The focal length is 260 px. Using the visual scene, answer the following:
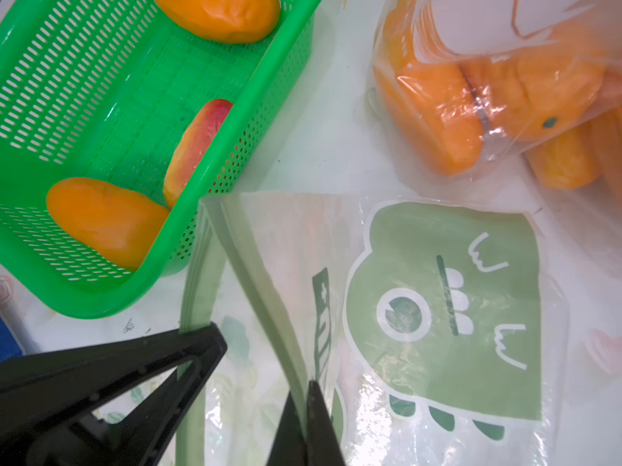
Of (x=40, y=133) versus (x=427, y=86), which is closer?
(x=427, y=86)

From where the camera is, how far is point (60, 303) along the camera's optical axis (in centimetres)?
18.5

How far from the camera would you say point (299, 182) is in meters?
0.279

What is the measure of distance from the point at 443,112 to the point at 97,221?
287 mm

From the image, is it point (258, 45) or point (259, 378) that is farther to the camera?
point (258, 45)

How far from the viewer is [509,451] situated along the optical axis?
209 millimetres

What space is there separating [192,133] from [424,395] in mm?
302

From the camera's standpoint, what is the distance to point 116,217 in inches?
8.65

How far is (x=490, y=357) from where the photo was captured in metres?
0.222

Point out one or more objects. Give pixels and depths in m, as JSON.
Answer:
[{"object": "red-yellow mango", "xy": [196, 145], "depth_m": 0.246}, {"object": "zip-top bag", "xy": [441, 306], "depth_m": 0.230}]

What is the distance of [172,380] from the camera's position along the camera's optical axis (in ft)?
0.363

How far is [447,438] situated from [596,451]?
11.8 centimetres

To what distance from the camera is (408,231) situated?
0.805 feet

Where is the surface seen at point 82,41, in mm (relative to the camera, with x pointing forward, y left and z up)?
(278, 244, 189)

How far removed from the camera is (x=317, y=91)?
0.295 metres

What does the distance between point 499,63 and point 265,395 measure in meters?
0.302

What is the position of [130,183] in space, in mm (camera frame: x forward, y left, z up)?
(296, 208, 53)

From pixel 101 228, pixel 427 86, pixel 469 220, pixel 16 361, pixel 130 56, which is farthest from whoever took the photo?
pixel 130 56
